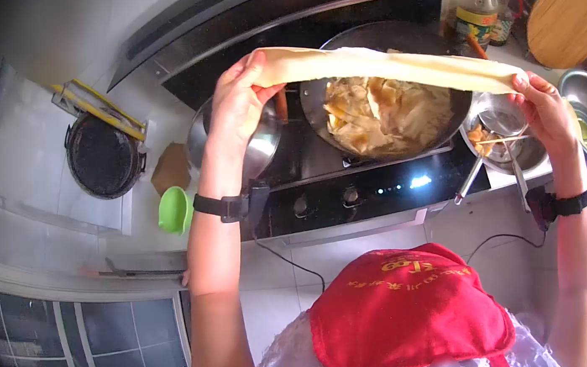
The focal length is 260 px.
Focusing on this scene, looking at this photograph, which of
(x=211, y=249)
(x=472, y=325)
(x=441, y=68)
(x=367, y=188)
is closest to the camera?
(x=472, y=325)

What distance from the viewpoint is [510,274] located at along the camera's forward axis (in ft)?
4.08

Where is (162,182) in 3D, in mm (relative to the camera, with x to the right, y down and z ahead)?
(-542, -1, 964)

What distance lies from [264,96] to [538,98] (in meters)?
0.39

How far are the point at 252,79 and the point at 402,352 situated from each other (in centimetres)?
35.0

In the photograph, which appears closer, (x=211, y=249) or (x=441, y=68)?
(x=441, y=68)

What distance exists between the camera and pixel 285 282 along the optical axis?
1430mm

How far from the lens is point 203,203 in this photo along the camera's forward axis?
1.106 ft

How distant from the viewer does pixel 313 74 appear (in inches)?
12.26

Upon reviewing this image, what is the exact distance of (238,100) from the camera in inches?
12.35

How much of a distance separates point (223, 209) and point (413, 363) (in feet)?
0.92

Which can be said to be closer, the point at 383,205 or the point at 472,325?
the point at 472,325

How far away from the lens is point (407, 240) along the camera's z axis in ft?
4.16

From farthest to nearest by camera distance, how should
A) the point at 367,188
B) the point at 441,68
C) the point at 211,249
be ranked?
the point at 367,188
the point at 211,249
the point at 441,68

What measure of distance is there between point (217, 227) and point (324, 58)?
259mm

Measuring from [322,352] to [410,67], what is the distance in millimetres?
332

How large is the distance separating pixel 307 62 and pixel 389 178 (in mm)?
427

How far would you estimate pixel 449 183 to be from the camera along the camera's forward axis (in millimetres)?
646

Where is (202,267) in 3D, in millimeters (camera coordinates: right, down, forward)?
(-128, 113, 328)

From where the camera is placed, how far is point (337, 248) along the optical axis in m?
1.42

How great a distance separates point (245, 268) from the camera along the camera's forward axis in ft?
4.50

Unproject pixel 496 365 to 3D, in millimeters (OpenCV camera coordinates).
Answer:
(155, 157, 123)
